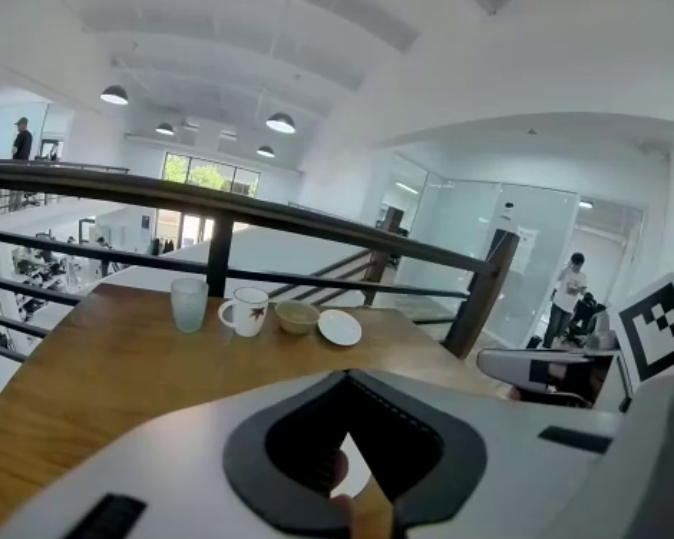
Q1. Can you tell how far the black railing at (x=224, y=215) is from the camera?
A: 3.0 feet
B: 0.6 feet
C: 1.1 feet
D: 1.8 feet
A1. D

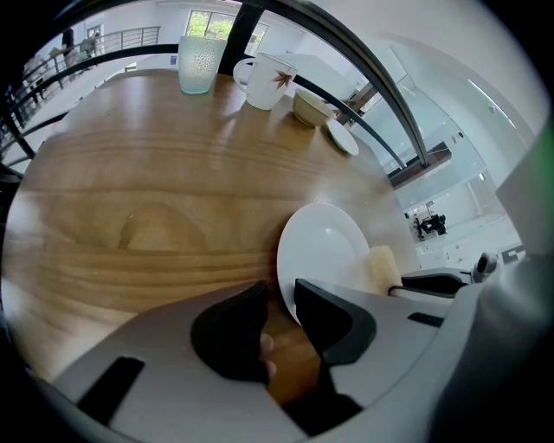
Q2. Can you tell how far the plate at (x=324, y=252) is from the camera?
A: 0.3 feet
B: 0.5 feet
A2. B

